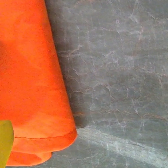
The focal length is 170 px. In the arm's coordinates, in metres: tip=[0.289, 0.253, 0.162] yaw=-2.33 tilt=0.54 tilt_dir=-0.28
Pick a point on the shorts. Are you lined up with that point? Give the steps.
Shorts: pixel (5, 69)
Spot straight below the gripper: (129, 92)
Offset right in the image ≈ -0.151 m
Offset up in the image ≈ 0.029 m
Image right, in the arm's axes = (cos(yaw), sin(yaw)) = (cos(-2.33), sin(-2.33)) = (-0.688, -0.725)
Image up, in the arm's axes = (-sin(yaw), cos(yaw)) = (0.725, -0.688)
Move = offset right · image right + offset up · image up = -0.151 · (-0.688, -0.725) + 0.029 · (0.725, -0.688) = (0.125, 0.090) m
Goal = tip + move = (0.289, 0.253) + (0.125, 0.090) = (0.414, 0.343) m
Distance to move = √(0.125² + 0.090²) = 0.154 m
Lined up (within 0.02 m)? 0.154 ≥ 0.02, so no
